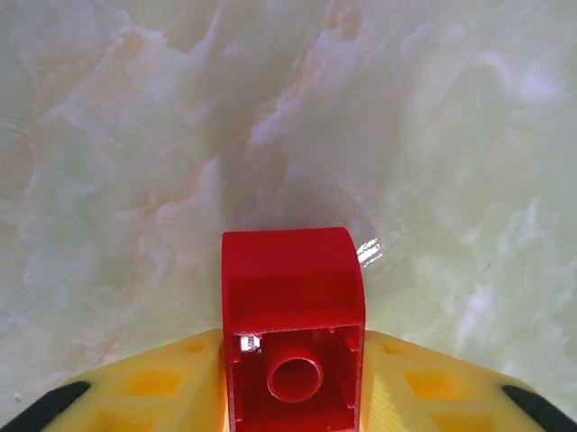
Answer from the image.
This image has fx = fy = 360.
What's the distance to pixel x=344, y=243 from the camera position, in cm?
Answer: About 9.0 centimetres.
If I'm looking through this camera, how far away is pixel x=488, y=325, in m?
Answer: Pixel x=488, y=325 sits about 0.117 metres away.
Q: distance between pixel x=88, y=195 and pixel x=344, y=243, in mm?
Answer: Around 64 millimetres, point to point.
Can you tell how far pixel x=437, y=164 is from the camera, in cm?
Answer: That's 9.9 centimetres.
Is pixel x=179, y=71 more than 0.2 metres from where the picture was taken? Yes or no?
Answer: No
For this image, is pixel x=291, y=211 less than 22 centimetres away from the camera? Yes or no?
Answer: Yes
